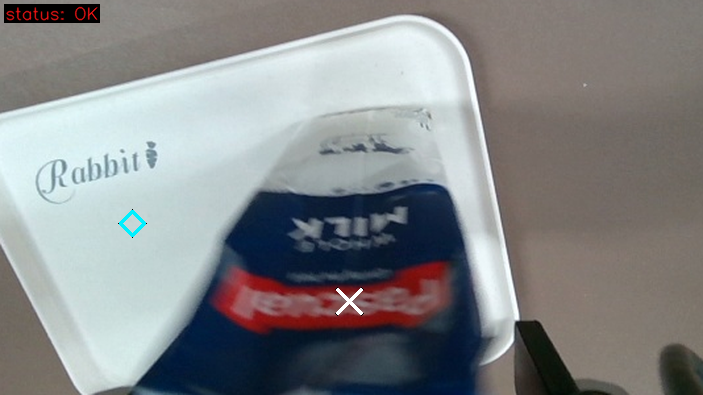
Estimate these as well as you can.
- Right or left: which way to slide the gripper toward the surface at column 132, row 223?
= left
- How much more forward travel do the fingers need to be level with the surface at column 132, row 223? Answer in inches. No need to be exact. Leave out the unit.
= 6
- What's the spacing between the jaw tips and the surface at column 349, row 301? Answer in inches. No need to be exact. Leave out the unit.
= 1
